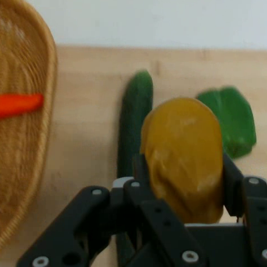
Comparing how far the surface at (10, 19) and the surface at (125, 185) are from the camera, the farther is the surface at (10, 19).
In this image, the depth of the yellow-brown potato @ (184, 155) is roughly 16.8 centimetres.
The depth of the surface at (193, 89) exceeds that of the surface at (239, 237) by 32.5 centimetres.
From where the picture was taken, the surface at (258, 195) is about 13.4 centimetres away.
The camera's distance to the surface at (42, 98) comes out to 40.0 centimetres.
